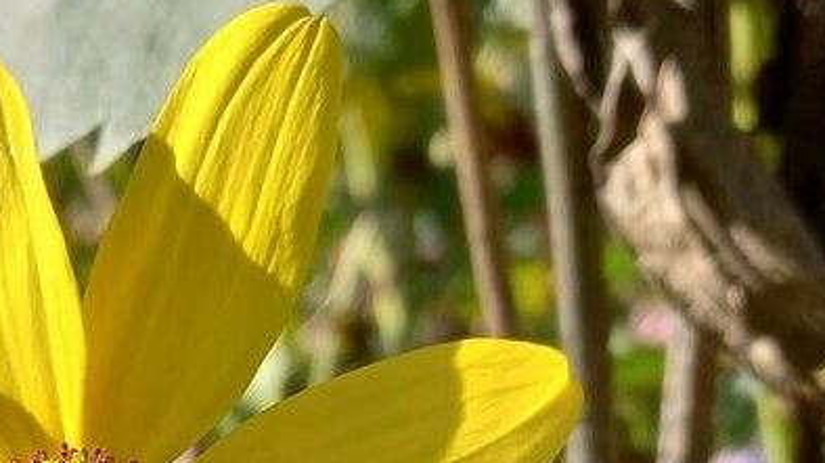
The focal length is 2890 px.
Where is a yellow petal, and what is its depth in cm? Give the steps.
Pixel: (210, 235)
Endpoints: (126, 453), (298, 9)
Size in the image = √((298 − 126)² + (453 − 9)²) = 476 px
True size ≈ 3.4 cm
Depth = focal length × true size / size in the image = 2890 × 3.4 / 476 = 20.6 cm
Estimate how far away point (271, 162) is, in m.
0.202
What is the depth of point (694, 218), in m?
0.222
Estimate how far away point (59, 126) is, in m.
0.227
